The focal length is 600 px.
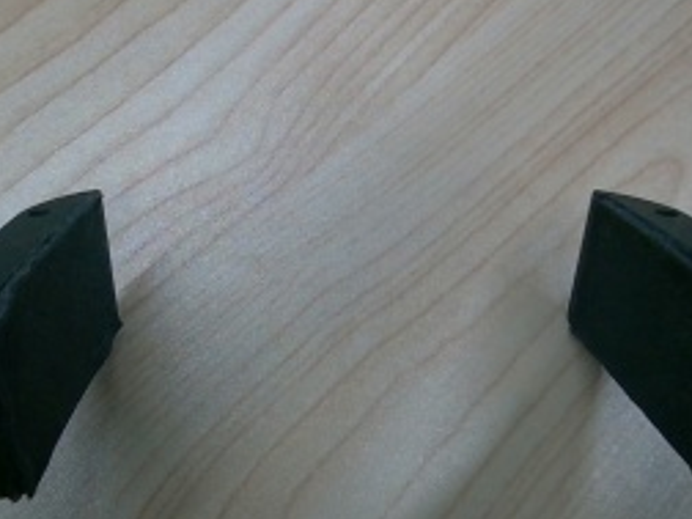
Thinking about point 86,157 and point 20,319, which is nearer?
point 20,319

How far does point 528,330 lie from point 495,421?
0.058 feet

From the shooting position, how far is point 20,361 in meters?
0.066

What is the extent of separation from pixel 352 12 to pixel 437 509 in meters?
0.104

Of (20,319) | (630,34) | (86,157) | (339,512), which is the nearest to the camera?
(20,319)

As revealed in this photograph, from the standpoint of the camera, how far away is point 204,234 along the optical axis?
11.2 cm

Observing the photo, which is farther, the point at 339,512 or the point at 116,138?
the point at 116,138

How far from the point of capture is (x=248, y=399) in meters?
0.101

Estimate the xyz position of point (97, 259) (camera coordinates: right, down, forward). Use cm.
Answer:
(-3.8, 0.0, 8.8)

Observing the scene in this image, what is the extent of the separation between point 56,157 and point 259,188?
1.64 inches

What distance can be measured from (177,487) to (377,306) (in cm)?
4.6

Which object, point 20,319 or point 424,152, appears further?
point 424,152

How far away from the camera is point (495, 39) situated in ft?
0.441

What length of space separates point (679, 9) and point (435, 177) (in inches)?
2.99

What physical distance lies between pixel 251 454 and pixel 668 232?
0.230 feet

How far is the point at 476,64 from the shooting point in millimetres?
131

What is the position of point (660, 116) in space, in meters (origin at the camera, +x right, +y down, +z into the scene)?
(0.066, -0.030, 0.129)

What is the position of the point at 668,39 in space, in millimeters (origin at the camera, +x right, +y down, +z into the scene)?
(72, -50, 138)

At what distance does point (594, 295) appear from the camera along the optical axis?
95 millimetres

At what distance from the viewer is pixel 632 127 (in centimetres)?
12.8

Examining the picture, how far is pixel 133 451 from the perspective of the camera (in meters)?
0.096

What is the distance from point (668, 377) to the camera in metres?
0.081

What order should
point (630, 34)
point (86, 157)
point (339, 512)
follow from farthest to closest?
point (630, 34) → point (86, 157) → point (339, 512)
